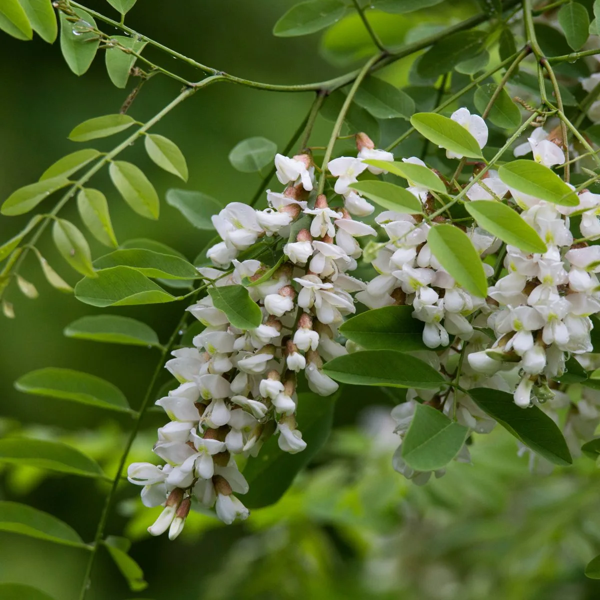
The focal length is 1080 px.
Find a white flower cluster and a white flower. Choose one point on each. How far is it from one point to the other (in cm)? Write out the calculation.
White flower cluster: at (263, 354), depth ≈ 34.8 cm
White flower: at (470, 127), depth ≈ 37.4 cm
Gap in the image plane ≈ 10.5 cm
Depth gap = 37.4 - 34.8 = 2.6 cm
Straight-line distance = √(gap in the image plane² + depth gap²) = √(10.5² + 2.6²) = 10.8 cm
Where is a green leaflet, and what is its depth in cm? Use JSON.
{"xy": [384, 370], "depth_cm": 36.1}
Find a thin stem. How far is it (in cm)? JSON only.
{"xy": [127, 449], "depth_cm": 43.4}
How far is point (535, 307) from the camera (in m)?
0.337
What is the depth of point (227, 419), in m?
0.357
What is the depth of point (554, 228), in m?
0.345
